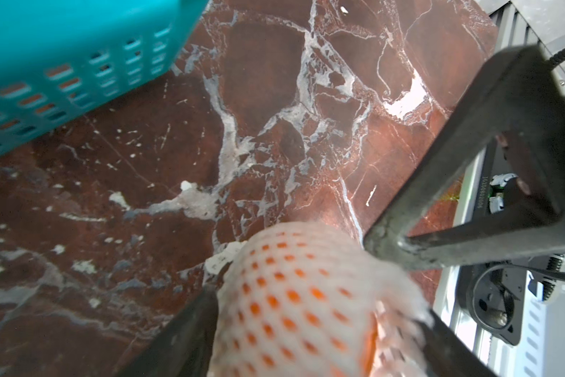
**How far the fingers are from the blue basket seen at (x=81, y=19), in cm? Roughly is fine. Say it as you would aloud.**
Ten centimetres.

